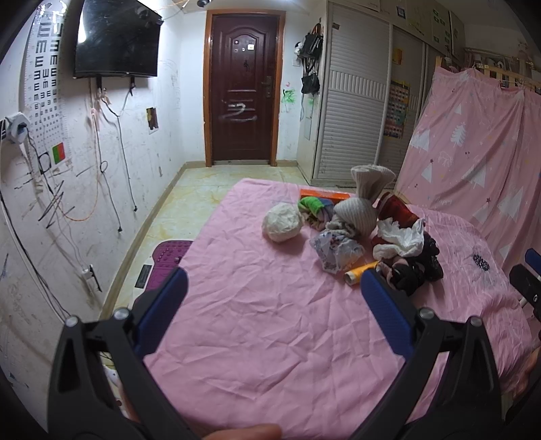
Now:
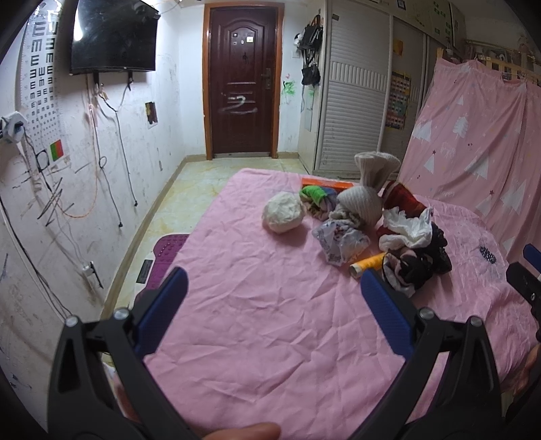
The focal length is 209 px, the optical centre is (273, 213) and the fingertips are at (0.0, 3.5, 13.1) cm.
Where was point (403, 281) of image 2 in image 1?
[395, 288]
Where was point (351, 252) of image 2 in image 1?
[346, 261]
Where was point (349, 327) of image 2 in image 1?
[344, 331]
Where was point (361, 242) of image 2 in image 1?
[355, 251]
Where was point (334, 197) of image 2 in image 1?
[331, 208]
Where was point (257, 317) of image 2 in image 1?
[258, 320]
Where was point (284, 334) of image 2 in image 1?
[283, 337]
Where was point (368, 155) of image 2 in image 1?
[363, 168]
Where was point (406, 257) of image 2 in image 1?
[398, 266]
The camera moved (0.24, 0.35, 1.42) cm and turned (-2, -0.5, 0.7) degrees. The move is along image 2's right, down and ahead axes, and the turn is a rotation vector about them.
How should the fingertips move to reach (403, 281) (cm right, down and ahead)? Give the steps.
Same point in image 1: (395, 288)
Lens distortion: too large to triangulate
Depth by eye ≈ 16.2 cm
Right of the camera ≈ 12.3 cm
Down from the camera ≈ 6.4 cm
From the fingertips = (right, down, depth) - fingertips = (12.3, 6.4, 16.2) - (0.0, 3.5, 13.1) = (12.3, 2.9, 3.1) cm
Would the fingertips close on that exact spot? no
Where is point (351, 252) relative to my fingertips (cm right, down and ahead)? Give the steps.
Same point in image 1: (346, 261)
Lens distortion: small
With the camera's turn undone = (346, 261) rotated by (2, 0.5, -0.7) degrees = (348, 253)
Parallax in x = 348 - 351 = -3 px, too small to triangulate
Depth by eye ≈ 22.0 cm
Right of the camera ≈ 8.7 cm
Down from the camera ≈ 4.3 cm
From the fingertips = (right, down, depth) - fingertips = (8.7, 4.3, 22.0) - (0.0, 3.5, 13.1) = (8.7, 0.8, 8.9) cm
Would the fingertips close on that exact spot? no
